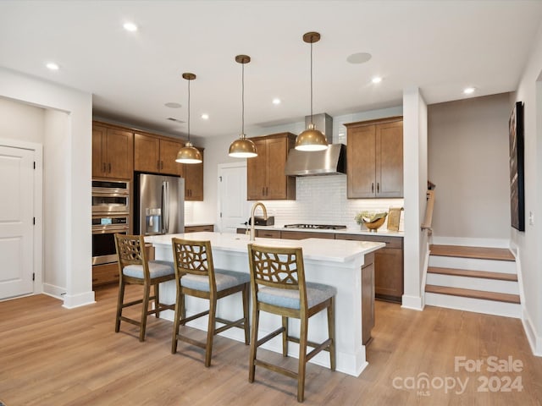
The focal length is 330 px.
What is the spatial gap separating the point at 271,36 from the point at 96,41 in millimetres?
1576

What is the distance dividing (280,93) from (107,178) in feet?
9.61

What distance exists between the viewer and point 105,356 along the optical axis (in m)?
2.79

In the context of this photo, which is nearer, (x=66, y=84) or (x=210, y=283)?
(x=210, y=283)

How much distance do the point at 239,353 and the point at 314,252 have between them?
1161 mm

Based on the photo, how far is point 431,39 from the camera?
290 centimetres

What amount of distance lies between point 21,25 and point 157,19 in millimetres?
1157

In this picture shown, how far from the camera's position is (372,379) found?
2416mm

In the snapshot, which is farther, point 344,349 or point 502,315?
point 502,315

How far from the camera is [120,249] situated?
334 centimetres

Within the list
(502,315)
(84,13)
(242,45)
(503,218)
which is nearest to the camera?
(84,13)

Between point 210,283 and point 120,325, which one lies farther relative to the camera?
point 120,325

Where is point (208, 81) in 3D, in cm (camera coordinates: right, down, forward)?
(-75, -146, 394)

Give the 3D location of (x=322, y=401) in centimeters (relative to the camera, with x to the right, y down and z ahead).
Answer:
(34, 130, 214)

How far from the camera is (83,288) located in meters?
4.26

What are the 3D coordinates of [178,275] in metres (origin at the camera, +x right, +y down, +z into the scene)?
(-0.81, 0.63, 2.86)

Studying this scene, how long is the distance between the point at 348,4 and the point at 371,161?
269 centimetres

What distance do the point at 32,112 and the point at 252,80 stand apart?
334cm

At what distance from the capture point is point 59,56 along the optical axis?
3.25 m

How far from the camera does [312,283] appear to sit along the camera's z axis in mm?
2627

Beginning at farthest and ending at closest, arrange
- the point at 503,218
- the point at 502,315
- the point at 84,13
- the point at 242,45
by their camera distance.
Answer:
the point at 503,218 > the point at 502,315 > the point at 242,45 > the point at 84,13

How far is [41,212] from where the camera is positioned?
4.82m

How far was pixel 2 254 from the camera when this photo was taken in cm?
446
